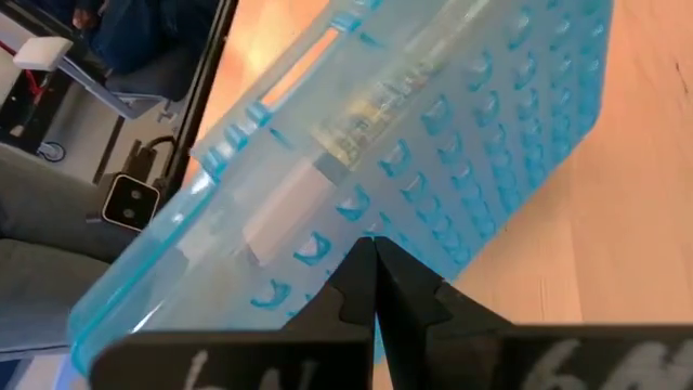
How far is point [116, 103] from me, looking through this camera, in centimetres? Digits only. 114.8
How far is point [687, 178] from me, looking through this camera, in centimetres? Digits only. 18.8
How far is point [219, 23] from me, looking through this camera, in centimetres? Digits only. 42.2
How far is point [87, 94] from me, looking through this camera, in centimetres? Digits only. 206.0
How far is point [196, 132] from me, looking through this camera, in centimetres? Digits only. 36.9
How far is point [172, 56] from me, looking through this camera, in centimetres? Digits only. 105.2
